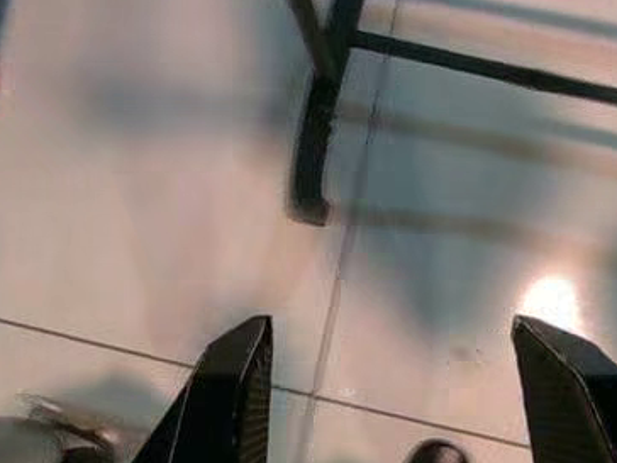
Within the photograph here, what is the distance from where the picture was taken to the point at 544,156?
2.013ft

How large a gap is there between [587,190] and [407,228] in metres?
0.16

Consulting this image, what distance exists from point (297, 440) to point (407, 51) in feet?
1.18

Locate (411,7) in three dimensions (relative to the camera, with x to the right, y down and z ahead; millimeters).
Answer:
(99, -215, 658)

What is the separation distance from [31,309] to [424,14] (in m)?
0.49

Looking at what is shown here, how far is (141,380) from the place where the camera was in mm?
667

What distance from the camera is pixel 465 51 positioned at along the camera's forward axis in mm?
636

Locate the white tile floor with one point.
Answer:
[105, 185]

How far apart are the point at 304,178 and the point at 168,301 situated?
0.662 ft

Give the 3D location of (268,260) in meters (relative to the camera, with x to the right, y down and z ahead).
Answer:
(-0.037, 0.028, 0.660)

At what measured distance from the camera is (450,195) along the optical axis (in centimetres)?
62.6

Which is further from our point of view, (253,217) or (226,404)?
(253,217)

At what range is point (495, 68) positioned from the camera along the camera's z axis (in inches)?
21.33

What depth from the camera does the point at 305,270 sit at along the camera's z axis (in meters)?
0.65

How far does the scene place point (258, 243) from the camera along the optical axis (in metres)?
0.66

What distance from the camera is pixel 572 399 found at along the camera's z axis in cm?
8.7

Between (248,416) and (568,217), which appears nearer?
(248,416)
